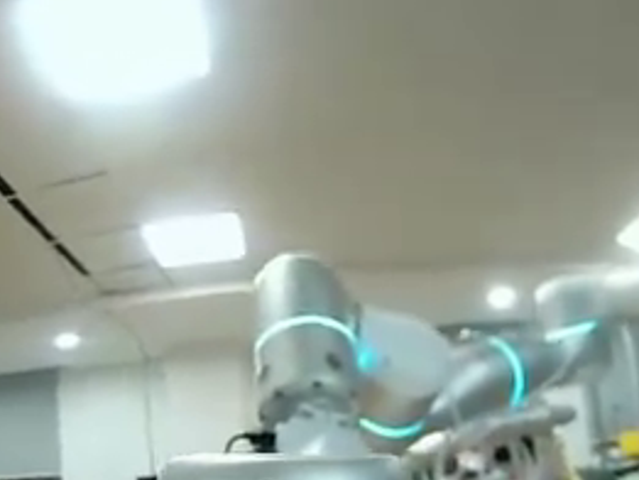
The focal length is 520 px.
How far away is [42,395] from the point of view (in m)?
4.612

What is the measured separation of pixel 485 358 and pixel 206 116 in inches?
77.71

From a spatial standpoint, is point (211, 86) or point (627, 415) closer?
point (211, 86)

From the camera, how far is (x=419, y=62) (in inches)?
84.41

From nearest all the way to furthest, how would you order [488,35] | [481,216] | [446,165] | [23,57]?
[23,57], [488,35], [446,165], [481,216]

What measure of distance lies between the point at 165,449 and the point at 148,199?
2805 mm

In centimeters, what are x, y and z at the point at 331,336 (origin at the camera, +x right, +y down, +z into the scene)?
(1.1, 8.7, 46.2)

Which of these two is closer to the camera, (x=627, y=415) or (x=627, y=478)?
(x=627, y=478)

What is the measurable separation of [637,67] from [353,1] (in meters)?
1.374

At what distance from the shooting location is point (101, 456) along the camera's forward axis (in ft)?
14.456

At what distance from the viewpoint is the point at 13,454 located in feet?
14.092

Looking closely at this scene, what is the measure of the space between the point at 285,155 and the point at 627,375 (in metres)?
3.904

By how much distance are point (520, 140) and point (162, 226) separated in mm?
2130

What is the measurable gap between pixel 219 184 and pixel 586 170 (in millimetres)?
2203

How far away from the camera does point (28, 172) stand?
7.687ft

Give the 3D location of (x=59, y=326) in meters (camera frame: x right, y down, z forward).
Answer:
(-2.233, 0.645, 4.048)

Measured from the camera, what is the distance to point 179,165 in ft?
8.579

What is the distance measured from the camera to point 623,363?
4.332m

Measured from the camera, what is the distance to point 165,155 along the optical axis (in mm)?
2519

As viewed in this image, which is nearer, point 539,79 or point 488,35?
point 488,35

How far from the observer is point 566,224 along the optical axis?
3623mm

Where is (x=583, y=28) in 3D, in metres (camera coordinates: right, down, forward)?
(1.098, -0.988, 1.901)

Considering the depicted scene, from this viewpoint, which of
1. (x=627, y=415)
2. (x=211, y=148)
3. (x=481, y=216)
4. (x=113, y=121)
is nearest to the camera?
(x=113, y=121)
